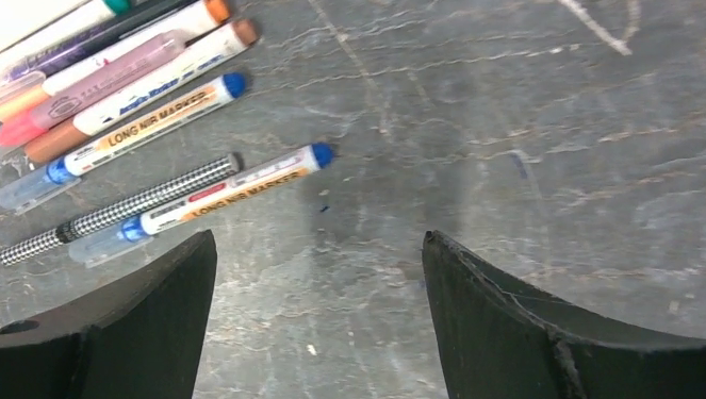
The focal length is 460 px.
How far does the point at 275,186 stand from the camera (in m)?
0.21

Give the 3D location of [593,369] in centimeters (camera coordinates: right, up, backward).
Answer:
(3.0, -2.1, -5.9)

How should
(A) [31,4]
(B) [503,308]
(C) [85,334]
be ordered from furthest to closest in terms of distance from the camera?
(A) [31,4] → (B) [503,308] → (C) [85,334]

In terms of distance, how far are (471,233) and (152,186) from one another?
0.481 ft

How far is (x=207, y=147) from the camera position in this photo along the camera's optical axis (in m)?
0.21

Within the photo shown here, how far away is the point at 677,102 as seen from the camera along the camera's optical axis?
0.635ft

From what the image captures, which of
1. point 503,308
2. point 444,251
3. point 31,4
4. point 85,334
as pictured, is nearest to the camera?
point 85,334

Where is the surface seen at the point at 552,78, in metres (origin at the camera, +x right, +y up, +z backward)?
(0.083, 0.051, -0.196)

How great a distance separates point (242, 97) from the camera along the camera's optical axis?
205 millimetres

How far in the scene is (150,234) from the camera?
0.696 feet

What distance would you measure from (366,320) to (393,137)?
8.5cm

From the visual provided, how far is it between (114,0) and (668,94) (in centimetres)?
23.8

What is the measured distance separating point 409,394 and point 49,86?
0.22m

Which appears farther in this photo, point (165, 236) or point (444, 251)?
point (165, 236)

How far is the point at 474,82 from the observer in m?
0.20

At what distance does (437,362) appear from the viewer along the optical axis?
214 millimetres

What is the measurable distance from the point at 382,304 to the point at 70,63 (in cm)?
18.2

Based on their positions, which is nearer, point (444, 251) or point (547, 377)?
point (547, 377)

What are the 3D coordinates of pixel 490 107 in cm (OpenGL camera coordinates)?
(5.8, 3.9, -19.9)

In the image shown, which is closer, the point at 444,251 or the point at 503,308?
the point at 503,308

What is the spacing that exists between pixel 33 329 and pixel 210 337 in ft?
0.52

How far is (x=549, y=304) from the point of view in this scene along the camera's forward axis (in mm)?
91

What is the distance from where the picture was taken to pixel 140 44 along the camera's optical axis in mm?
195
